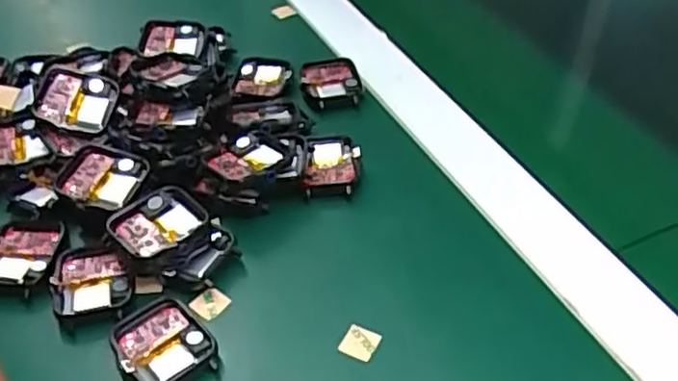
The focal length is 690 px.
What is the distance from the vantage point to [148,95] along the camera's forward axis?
1.342ft

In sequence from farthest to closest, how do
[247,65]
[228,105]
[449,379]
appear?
[247,65], [228,105], [449,379]

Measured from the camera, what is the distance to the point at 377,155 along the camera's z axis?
0.406 metres

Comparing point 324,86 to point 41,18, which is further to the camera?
point 41,18

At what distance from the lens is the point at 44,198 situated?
377 mm

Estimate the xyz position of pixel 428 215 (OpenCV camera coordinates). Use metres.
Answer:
(0.047, 0.013, 0.363)

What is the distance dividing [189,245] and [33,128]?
0.455ft

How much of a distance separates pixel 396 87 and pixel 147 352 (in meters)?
0.813

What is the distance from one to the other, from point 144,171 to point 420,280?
0.507 feet

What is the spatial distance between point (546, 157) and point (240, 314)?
3.099ft

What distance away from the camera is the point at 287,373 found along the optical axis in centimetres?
31.0

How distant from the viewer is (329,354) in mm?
316

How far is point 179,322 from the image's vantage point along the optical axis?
320 mm

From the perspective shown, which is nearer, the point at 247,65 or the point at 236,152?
the point at 236,152

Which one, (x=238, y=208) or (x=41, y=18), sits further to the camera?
(x=41, y=18)

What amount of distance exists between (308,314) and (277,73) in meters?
0.190

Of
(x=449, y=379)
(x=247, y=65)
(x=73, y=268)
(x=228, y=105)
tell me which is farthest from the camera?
(x=247, y=65)

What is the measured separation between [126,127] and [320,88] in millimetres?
129

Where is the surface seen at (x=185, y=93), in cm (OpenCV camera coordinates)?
(-8.7, -5.5, 39.2)

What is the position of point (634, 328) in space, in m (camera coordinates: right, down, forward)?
(0.427, 0.200, 1.002)

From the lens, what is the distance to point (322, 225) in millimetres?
378

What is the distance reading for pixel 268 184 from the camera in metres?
0.372

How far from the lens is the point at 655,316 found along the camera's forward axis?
0.940 metres
